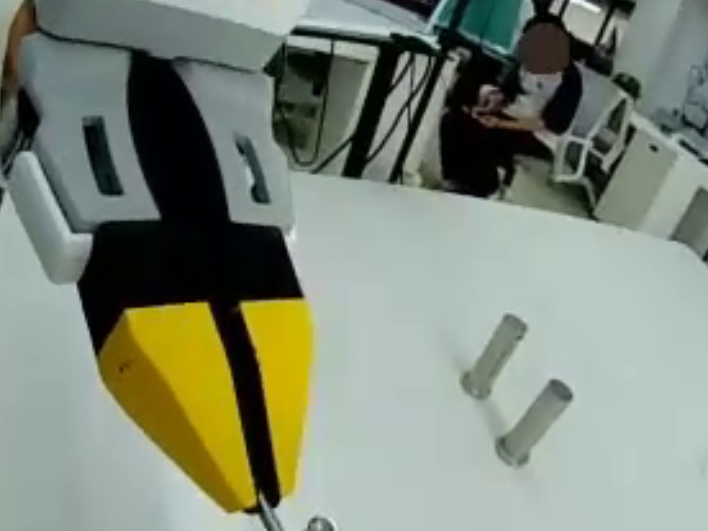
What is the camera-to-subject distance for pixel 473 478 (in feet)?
1.038

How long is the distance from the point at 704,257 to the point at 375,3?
3.519 m

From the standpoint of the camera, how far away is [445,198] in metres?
0.682

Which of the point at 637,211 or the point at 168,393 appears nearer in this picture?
the point at 168,393

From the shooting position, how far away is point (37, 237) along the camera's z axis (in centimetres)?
10.9

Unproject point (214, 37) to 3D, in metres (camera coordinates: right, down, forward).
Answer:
(-0.038, -0.067, 0.143)

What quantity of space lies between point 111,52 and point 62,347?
0.748ft

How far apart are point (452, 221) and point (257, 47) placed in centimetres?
49.9

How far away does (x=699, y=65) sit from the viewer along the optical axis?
15.249ft

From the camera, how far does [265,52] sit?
158 millimetres

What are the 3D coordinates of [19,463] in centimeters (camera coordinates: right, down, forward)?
(-16.9, 9.6, 22.4)

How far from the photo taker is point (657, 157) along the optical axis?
295.6 cm

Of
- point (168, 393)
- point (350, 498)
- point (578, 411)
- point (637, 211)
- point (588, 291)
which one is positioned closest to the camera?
point (168, 393)

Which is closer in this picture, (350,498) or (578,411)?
(350,498)

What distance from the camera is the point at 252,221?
5.45 inches

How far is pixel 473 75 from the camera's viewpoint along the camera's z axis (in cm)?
258.1

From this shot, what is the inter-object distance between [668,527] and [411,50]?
0.564 m

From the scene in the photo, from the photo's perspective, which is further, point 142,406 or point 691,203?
point 691,203

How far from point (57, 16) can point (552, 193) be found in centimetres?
349.4

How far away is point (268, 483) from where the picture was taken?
4.36 inches

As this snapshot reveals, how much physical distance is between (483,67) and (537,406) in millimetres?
2592

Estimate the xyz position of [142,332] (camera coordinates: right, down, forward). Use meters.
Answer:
(-0.042, 0.013, 0.102)

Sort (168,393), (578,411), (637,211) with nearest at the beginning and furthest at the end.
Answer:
(168,393), (578,411), (637,211)
